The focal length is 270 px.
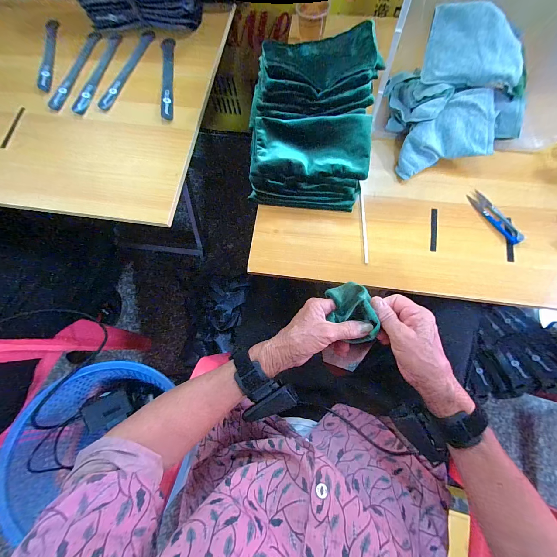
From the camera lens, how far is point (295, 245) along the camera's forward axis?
436mm

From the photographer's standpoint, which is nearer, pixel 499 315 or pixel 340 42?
pixel 340 42

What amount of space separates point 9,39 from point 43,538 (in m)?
1.044

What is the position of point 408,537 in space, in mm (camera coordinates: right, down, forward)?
(143, 284, 294)

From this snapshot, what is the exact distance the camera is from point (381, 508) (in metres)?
0.303

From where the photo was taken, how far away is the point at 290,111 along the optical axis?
16.38 inches

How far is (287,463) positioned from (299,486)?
0.098ft

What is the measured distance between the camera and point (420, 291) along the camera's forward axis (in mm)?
405

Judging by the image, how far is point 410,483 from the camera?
0.364 metres

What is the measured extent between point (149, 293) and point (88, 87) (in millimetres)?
610

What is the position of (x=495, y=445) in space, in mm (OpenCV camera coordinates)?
(233, 178, 287)

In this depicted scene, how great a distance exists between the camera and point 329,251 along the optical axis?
430 mm

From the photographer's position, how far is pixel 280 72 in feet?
1.252

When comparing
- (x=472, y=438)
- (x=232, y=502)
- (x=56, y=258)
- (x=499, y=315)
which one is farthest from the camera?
(x=56, y=258)

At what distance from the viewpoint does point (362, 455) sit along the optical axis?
352 millimetres

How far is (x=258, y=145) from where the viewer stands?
1.356ft

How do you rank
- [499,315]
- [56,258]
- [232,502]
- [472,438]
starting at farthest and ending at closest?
[56,258] > [499,315] > [472,438] > [232,502]

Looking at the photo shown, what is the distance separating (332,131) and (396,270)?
232 mm

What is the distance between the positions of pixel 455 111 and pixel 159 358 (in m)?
0.961

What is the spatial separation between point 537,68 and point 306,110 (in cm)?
39.4

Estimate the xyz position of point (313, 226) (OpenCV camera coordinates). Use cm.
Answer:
(5.8, -8.7, 44.8)

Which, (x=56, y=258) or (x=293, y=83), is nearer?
(x=293, y=83)

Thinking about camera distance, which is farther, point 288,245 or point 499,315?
point 499,315
